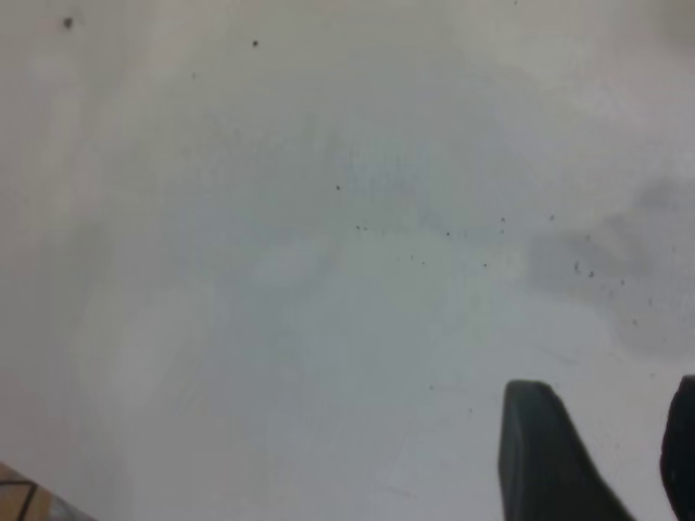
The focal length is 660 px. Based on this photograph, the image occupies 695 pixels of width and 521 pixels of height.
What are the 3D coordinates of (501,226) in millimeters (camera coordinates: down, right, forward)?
(-13, 53, 222)

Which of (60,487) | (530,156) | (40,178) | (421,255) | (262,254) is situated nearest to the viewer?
(530,156)

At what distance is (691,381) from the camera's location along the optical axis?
0.693 ft

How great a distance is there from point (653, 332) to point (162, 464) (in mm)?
222

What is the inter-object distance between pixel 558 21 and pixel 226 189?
0.435 feet

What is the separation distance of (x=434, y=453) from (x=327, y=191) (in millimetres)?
108

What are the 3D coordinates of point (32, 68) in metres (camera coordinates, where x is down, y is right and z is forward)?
(-0.083, -0.130, 0.280)

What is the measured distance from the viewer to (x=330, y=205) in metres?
0.244

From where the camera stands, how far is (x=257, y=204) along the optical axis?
255 millimetres

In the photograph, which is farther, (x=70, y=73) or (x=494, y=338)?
(x=70, y=73)

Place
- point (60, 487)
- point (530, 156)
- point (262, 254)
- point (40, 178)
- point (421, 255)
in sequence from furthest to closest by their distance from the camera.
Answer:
point (60, 487)
point (40, 178)
point (262, 254)
point (421, 255)
point (530, 156)

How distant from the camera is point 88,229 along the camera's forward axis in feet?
0.957

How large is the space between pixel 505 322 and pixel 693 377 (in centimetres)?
6.0

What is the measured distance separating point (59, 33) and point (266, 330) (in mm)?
147

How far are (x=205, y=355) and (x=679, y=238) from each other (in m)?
0.187

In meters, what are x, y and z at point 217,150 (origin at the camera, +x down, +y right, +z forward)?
(-0.045, -0.048, 0.256)

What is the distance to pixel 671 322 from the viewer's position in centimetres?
21.0

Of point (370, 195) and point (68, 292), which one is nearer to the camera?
point (370, 195)

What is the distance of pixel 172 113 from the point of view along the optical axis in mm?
259

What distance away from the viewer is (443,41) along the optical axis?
21.2cm

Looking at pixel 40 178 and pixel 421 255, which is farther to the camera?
pixel 40 178

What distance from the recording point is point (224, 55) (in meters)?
0.244

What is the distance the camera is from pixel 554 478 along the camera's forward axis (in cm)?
9.1
